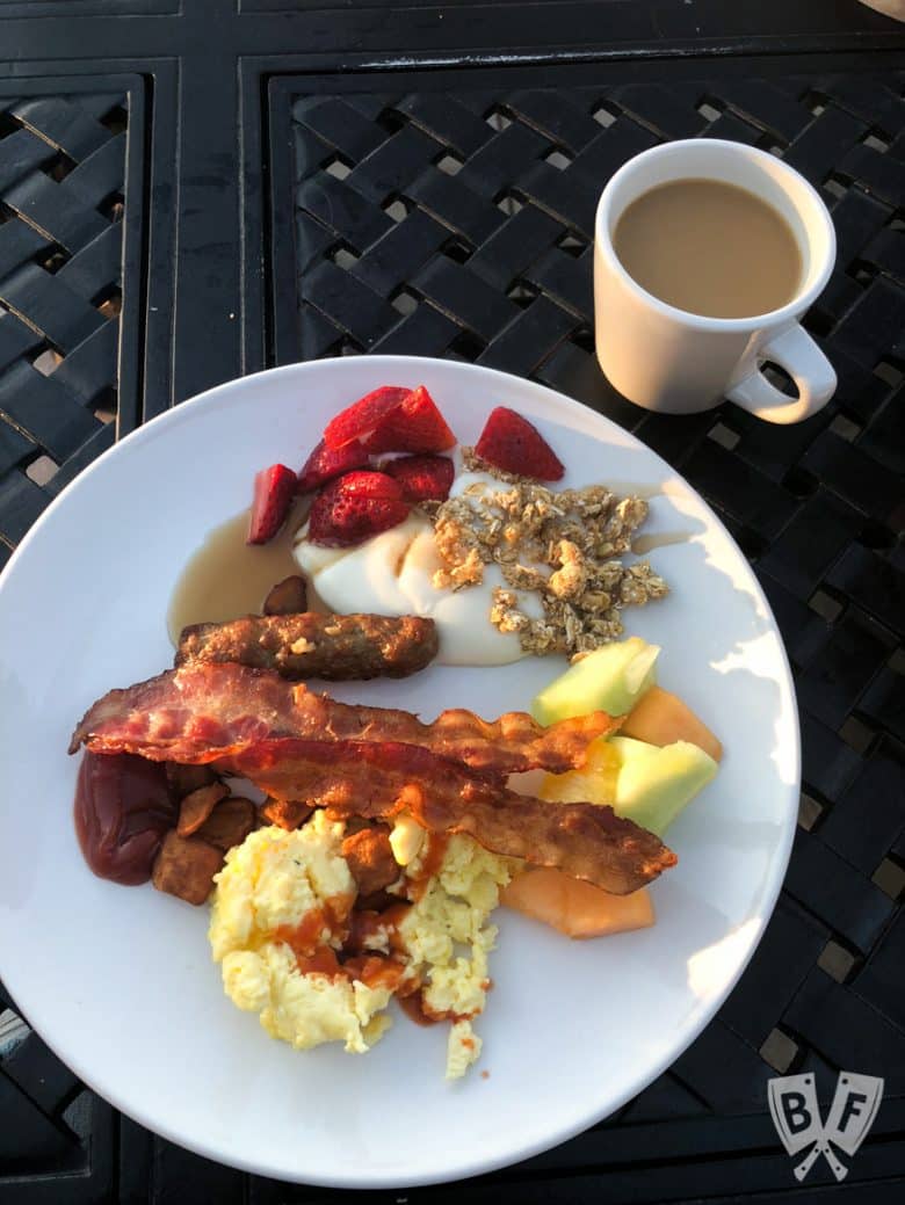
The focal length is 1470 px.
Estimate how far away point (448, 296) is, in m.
0.580
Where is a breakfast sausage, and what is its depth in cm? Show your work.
Location: (316, 645)
Endpoints: (181, 643), (436, 647)
Span in the image = sqrt((436 - 181)**2 + (647 - 643)**2) = 255 px
Actual span ~ 8.8 cm
Distance = focal length * actual span / span in the image = 1470 * 8.8 / 255 = 50.7 cm
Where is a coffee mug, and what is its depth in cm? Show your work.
Location: (697, 341)
Endpoints: (700, 139), (717, 404)
Span in the image = sqrt((717 - 700)**2 + (404 - 139)**2) = 266 px
Actual span ~ 9.4 cm
Distance = focal length * actual span / span in the image = 1470 * 9.4 / 266 = 51.9 cm
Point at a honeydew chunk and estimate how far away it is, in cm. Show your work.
Location: (599, 682)
Endpoints: (533, 714), (659, 651)
Span in the image = sqrt((659 - 533)**2 + (714 - 651)**2) = 141 px
Actual span ~ 4.8 cm
Distance = focal length * actual span / span in the image = 1470 * 4.8 / 141 = 50.0 cm
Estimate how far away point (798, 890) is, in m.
0.515
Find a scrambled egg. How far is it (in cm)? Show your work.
Location: (320, 909)
Endpoints: (212, 922), (492, 949)
Span in the image = sqrt((492 - 212)**2 + (949 - 922)**2) = 281 px
Actual span ~ 9.0 cm
Distance = focal length * actual span / span in the image = 1470 * 9.0 / 281 = 47.1 cm
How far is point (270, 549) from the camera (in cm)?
53.0
